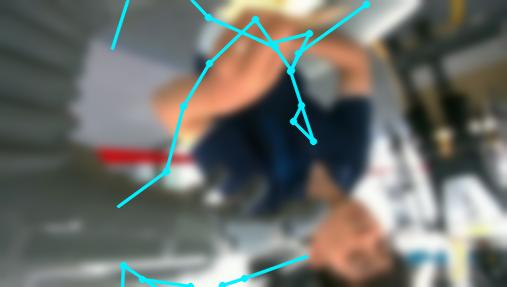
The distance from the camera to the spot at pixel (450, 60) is 3.22 m.
